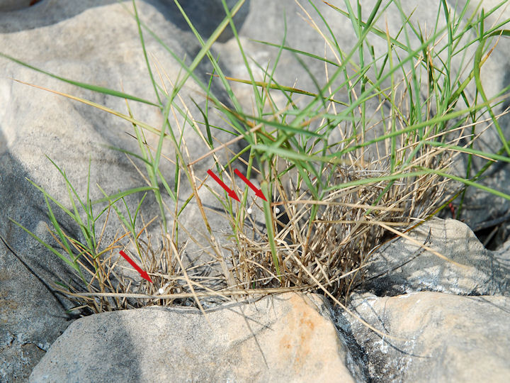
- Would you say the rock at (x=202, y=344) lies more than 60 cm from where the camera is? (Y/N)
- N
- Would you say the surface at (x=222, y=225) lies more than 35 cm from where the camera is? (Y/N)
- Y
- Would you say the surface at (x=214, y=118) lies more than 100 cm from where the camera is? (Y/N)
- N
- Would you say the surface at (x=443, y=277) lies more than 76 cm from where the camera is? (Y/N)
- N
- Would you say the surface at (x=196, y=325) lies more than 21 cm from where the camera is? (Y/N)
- Y
